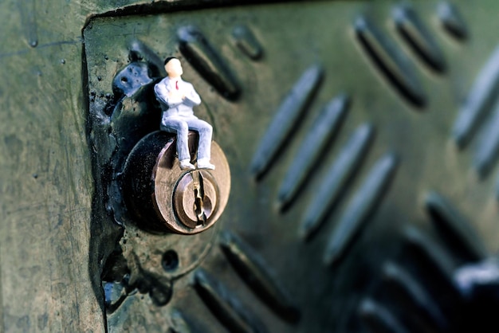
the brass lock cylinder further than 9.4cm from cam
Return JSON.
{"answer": true}
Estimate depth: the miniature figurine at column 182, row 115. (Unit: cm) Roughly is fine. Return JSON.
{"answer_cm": 15}
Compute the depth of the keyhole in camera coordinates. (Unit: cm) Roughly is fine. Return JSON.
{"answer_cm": 15}
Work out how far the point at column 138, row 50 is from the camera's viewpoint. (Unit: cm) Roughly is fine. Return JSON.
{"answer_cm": 16}
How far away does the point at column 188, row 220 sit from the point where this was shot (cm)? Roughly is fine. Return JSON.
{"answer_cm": 15}
